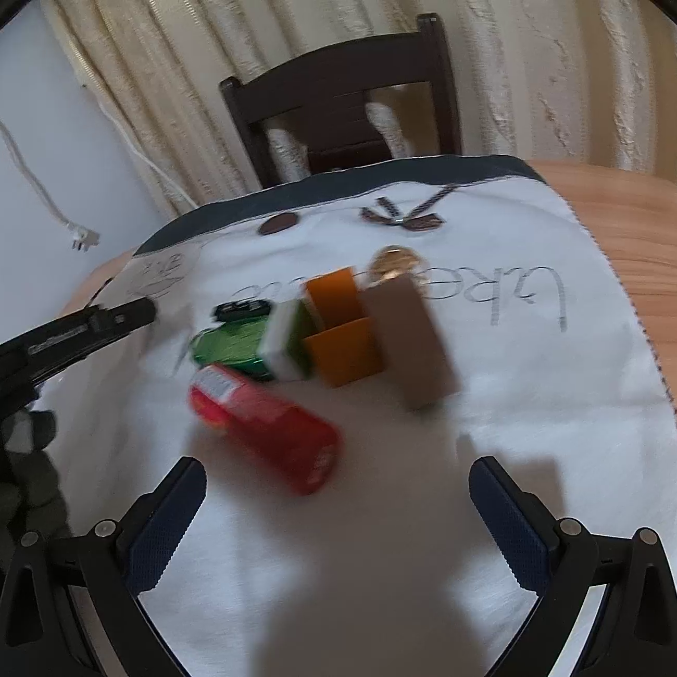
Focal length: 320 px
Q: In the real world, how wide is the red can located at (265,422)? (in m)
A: About 0.03 meters, judging by the image.
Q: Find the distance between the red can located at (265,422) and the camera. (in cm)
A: It's roughly 13 centimeters from the lens.
